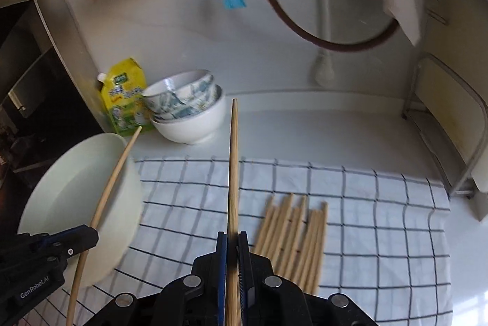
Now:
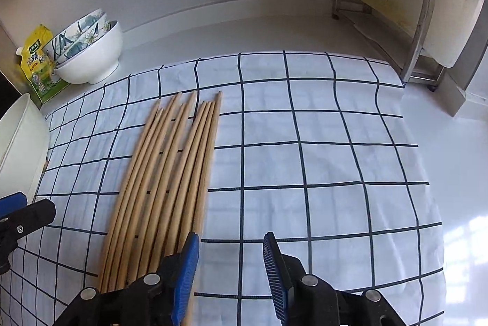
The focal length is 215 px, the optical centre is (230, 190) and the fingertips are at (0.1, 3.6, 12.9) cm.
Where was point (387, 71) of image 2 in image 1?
[441, 195]
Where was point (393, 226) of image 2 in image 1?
[422, 314]
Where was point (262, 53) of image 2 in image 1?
[360, 173]
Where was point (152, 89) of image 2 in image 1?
[266, 182]
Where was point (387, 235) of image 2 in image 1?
[418, 320]
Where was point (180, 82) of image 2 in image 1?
[293, 185]
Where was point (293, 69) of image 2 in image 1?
[381, 192]
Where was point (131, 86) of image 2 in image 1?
[244, 172]
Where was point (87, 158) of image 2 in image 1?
[199, 232]
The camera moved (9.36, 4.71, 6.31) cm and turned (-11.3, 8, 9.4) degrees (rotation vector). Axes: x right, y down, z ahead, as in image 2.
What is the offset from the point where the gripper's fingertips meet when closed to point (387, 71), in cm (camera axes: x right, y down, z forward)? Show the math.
Match in image 1: (441, 195)
Lens distortion: too large to triangulate
Depth: about 15.5 cm
Right of the camera: about 16.6 cm
Down from the camera: about -12.5 cm
Offset = (right, down, depth) - fingertips = (16.6, -12.5, 15.5) - (0.1, 3.6, 12.9) = (16.5, -16.1, 2.6) cm
Between the fingers? no
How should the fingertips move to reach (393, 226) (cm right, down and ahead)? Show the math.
Match in image 1: (422, 314)
Lens distortion: too large to triangulate
Depth: about 12.5 cm
Right of the camera: about 12.2 cm
Down from the camera: about 2.7 cm
Offset = (right, down, depth) - fingertips = (12.2, 2.7, 12.5) - (0.1, 3.6, 12.9) = (12.1, -0.9, -0.4) cm
Between the fingers? no
